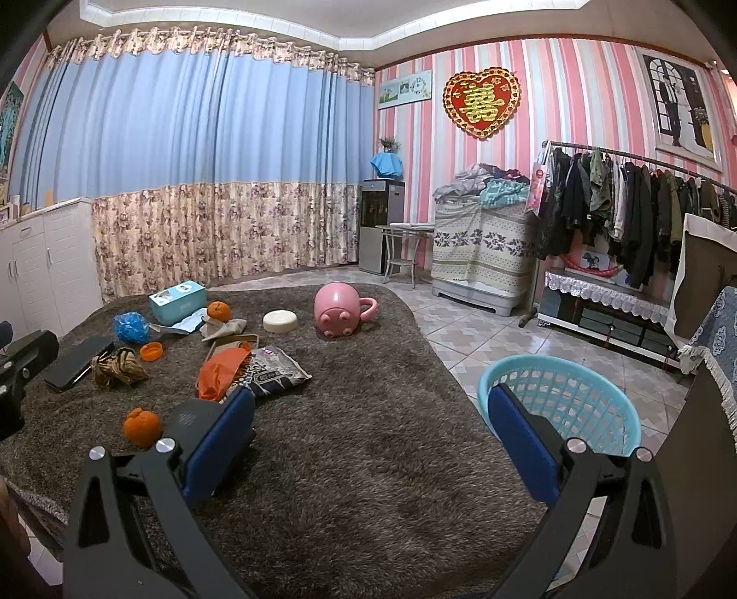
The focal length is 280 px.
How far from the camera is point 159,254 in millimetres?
1918

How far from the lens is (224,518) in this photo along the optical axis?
0.14m

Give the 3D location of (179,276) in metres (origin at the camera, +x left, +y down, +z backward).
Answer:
(1.692, -0.233, -2.109)

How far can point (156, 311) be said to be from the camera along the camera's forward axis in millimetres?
441

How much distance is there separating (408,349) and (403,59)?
3.61m

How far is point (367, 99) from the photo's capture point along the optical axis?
2.84 m

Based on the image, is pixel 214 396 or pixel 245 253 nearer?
pixel 214 396

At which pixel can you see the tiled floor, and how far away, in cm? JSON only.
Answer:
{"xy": [484, 332], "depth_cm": 172.3}

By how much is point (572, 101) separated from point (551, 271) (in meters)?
1.54

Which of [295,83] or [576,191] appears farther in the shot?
[295,83]

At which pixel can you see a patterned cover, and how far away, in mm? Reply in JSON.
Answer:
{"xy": [479, 249], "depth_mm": 2004}

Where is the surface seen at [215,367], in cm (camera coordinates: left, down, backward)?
(17.6, 7.3, -28.3)

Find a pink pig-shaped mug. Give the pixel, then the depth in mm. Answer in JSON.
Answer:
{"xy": [341, 311], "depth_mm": 434}

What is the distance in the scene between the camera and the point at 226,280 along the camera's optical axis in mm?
2483

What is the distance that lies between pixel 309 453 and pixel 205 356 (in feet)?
0.79

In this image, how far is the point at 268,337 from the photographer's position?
434 mm

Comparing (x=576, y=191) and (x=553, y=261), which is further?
(x=553, y=261)

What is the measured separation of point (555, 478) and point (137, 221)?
8.780 ft

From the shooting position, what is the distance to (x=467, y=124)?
2.23 meters

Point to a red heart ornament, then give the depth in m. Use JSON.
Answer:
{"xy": [482, 102], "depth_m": 2.048}

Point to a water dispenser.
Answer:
(374, 243)

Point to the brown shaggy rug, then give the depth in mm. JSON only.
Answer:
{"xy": [369, 461], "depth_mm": 222}

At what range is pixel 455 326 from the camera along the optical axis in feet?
5.87
